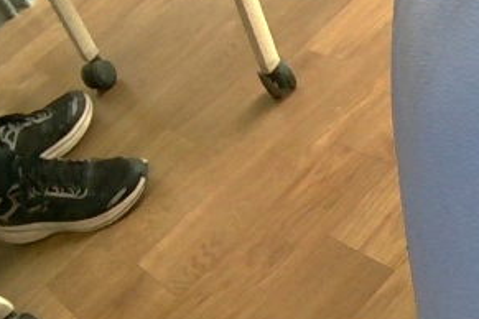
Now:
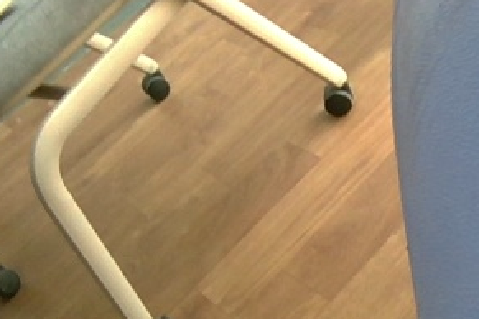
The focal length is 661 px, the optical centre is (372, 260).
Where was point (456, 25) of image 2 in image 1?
on the gripper
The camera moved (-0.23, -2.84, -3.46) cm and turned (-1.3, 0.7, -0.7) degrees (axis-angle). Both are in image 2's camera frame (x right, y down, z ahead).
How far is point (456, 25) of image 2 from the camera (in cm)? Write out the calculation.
Same point in image 1: it moves with the camera, so can't triangulate
Depth ≈ 7.3 cm
